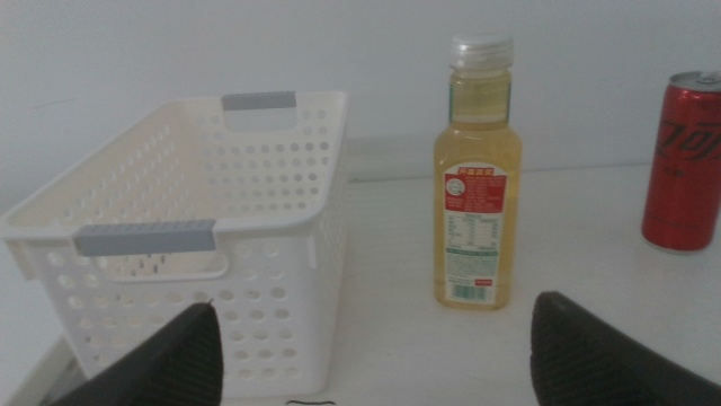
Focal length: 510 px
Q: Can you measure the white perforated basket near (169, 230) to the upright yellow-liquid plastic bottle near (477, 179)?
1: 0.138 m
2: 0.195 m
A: 2: 0.195 m
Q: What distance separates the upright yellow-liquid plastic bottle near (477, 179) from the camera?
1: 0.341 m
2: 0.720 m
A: 1: 0.341 m
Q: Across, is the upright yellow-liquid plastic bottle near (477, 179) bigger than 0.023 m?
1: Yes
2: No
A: 1: Yes
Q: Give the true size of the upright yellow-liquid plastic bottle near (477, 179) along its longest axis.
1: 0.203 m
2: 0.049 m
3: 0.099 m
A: 1: 0.203 m
